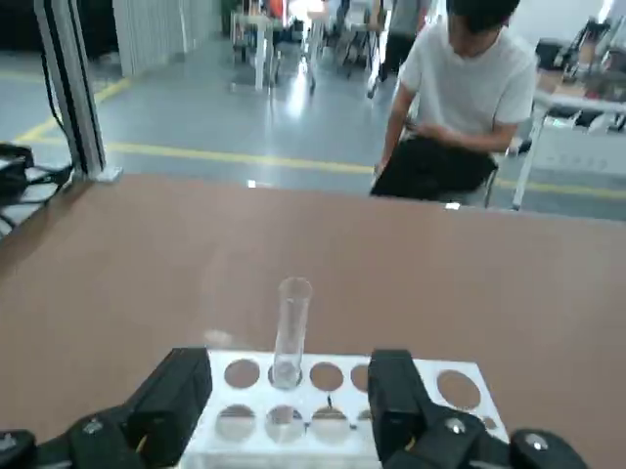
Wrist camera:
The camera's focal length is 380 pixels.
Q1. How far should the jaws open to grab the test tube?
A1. 1.7 cm

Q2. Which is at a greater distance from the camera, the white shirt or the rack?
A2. the white shirt

